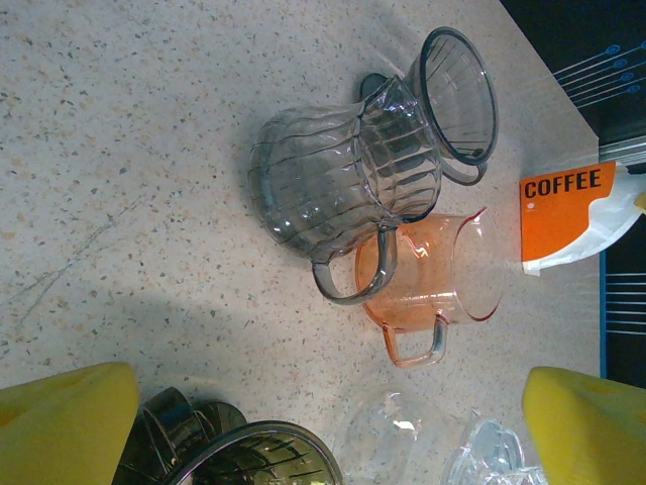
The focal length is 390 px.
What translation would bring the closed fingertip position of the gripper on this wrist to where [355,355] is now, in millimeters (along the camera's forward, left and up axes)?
(221, -25, -56)

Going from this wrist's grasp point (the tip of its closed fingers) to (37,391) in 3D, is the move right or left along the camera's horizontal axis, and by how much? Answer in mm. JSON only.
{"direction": "left", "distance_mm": 56}

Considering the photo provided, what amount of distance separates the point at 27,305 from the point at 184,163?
0.110 meters

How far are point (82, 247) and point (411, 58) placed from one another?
35.2 cm

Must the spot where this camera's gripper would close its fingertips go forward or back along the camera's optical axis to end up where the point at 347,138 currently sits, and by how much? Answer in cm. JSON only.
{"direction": "forward", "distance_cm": 11.4}

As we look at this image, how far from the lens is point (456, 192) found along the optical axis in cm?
43.4

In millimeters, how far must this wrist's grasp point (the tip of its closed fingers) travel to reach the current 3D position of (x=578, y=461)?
52

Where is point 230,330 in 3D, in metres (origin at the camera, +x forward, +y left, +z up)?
(0.248, 0.058, -0.056)

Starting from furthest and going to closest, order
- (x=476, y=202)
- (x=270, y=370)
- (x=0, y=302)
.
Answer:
1. (x=476, y=202)
2. (x=270, y=370)
3. (x=0, y=302)

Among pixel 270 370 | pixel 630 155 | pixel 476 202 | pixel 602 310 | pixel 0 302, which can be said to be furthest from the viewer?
pixel 630 155

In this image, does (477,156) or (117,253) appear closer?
(117,253)

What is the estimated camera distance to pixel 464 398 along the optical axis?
0.405 meters

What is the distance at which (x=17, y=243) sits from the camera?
18.4 cm

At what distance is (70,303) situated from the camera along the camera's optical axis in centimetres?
19.4

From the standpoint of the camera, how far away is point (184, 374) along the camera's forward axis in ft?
0.744

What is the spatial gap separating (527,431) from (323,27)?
0.512 metres

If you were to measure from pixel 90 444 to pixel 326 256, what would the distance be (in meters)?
0.200

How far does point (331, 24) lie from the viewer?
13.09 inches

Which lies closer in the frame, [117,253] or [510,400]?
[117,253]

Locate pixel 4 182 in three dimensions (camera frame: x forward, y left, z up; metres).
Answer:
(0.183, 0.150, 0.028)

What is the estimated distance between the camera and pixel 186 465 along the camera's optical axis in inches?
5.69

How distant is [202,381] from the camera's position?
0.765 feet

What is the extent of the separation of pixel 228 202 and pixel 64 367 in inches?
5.00

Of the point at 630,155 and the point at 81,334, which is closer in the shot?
the point at 81,334

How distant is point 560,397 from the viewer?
7.9 cm

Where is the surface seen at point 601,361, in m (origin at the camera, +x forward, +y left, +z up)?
(0.701, -0.502, -0.215)

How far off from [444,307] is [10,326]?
245 mm
